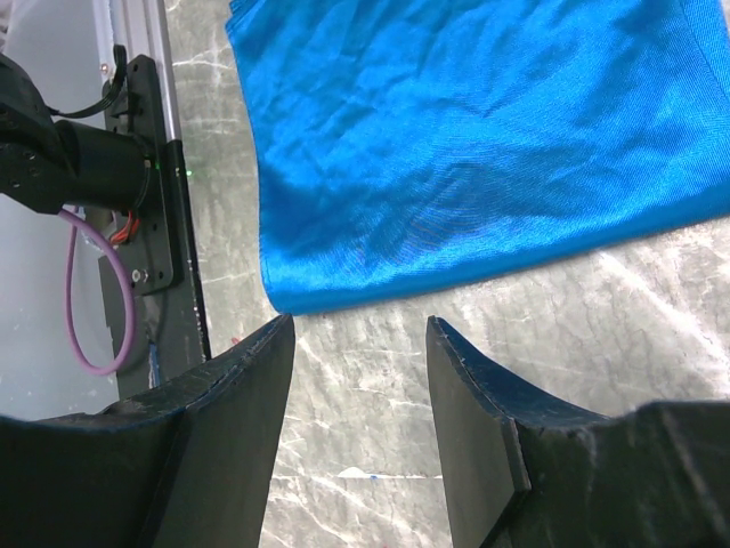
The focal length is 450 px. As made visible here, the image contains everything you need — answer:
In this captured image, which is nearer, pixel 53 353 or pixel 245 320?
pixel 245 320

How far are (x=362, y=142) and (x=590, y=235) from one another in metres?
0.138

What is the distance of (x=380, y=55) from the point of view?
0.867 ft

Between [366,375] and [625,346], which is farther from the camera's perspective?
[366,375]

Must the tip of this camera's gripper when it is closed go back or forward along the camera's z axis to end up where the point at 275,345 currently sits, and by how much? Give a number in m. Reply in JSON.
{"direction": "back", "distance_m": 0.026}

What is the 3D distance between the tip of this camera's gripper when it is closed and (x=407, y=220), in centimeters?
11.0

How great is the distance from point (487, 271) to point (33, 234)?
0.508m

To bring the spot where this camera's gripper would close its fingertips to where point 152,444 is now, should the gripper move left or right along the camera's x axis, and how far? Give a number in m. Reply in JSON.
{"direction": "left", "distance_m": 0.023}

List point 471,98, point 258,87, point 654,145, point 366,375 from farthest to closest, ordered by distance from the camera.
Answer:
point 258,87 > point 366,375 > point 471,98 > point 654,145

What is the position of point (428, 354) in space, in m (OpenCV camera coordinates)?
(0.017, 0.026, 0.142)

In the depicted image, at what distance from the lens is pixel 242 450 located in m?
0.094

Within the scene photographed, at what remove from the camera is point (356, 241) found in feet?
0.847

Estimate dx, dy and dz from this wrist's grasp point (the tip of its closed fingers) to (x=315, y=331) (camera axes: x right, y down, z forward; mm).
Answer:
(-32, 20, 141)

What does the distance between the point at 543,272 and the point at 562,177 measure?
4.6cm

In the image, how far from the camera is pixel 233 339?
330 mm

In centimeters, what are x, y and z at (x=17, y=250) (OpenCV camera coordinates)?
(-41.0, -2.4, 51.0)

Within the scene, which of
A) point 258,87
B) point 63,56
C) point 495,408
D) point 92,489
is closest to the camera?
point 92,489

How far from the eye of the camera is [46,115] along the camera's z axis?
286mm

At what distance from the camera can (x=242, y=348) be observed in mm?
111

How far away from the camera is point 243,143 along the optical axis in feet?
1.071

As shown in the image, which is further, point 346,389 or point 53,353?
point 53,353

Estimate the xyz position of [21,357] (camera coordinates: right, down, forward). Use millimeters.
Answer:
(-401, 98, 505)

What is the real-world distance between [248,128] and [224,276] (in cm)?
11.0

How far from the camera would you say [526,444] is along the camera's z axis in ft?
0.168

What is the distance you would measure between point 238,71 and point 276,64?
3.8 cm

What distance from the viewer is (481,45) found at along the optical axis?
23.3cm

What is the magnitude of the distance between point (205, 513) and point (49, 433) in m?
0.042
